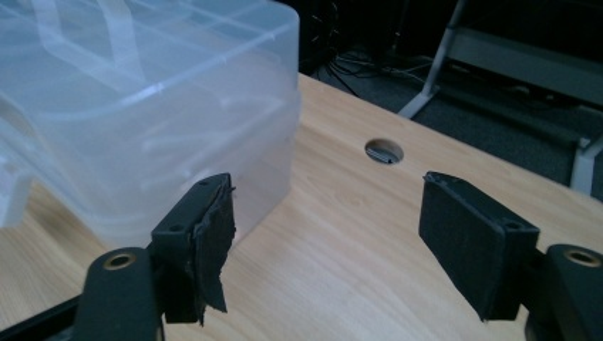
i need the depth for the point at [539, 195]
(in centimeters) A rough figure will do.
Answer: Roughly 35 cm from the viewpoint.
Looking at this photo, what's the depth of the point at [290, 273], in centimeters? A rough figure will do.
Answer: Approximately 27 cm.
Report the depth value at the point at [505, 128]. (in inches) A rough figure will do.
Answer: Its depth is about 59 in.
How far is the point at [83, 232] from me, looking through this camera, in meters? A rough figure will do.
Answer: About 0.29 m from the camera.
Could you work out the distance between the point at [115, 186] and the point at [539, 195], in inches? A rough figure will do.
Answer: Roughly 16 in in a straight line.
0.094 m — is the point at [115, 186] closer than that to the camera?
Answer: No
